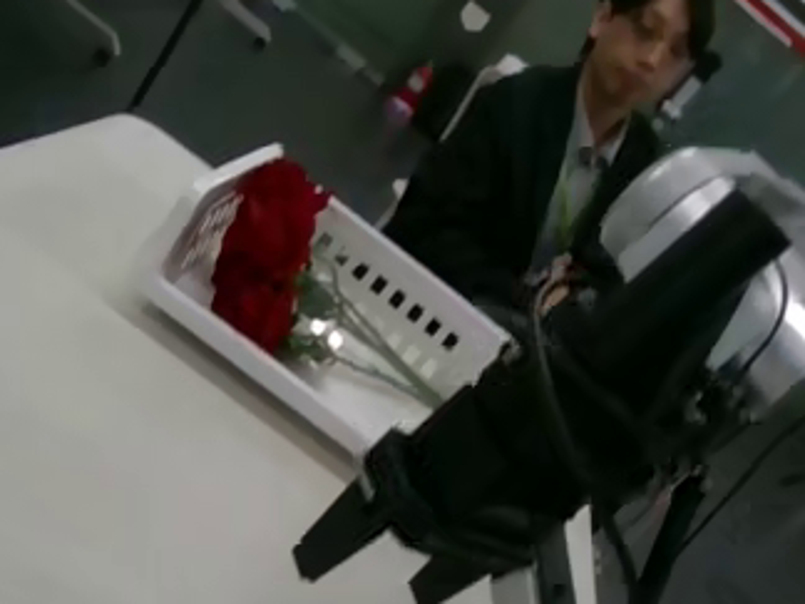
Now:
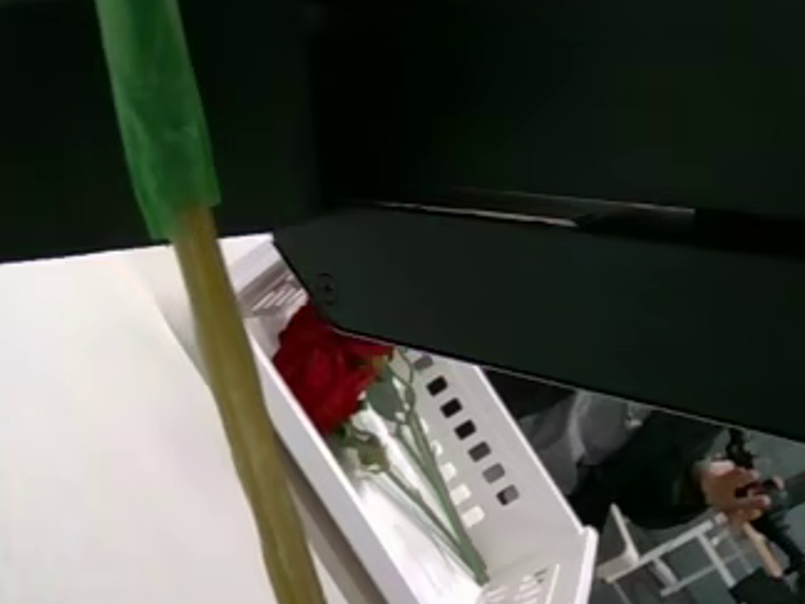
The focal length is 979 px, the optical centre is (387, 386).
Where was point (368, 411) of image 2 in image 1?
[303, 319]
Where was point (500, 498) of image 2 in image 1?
[445, 345]
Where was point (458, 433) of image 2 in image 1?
[392, 304]
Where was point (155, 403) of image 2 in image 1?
[127, 382]
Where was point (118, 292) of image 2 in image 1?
[63, 302]
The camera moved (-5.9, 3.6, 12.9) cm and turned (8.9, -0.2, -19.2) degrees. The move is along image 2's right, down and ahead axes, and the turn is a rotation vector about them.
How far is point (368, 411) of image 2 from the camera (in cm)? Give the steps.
Match in image 1: (303, 319)
Lens distortion: small
With the camera's turn undone = (303, 319) rotated by (-8.9, 0.2, 19.2) degrees = (308, 445)
Shift in x = 308 − 368 = -60 px
Pixels from centre = 308 − 387 = -79 px
Depth = (focal length × move right − pixels from centre × move ahead) ÷ shift = (979 × (-5.9) − (-79) × 12.9) ÷ (-60) = (-5776.1 − (-1019.1)) ÷ (-60) = -4757 ÷ (-60) = 79.3 cm
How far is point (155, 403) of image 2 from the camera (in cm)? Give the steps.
Match in image 1: (127, 382)
Lens distortion: small
With the camera's turn undone = (127, 382) rotated by (-8.9, 0.2, 19.2) degrees = (120, 447)
Shift in y = 447 − 403 = 44 px
Pixels from centre = 447 − 386 = 61 px
Depth = (focal length × move down − pixels from centre × move ahead) ÷ shift = (979 × 3.6 − 61 × 12.9) ÷ 44 = (3524.4 − 786.9) ÷ 44 = 2737.5 ÷ 44 = 62.2 cm
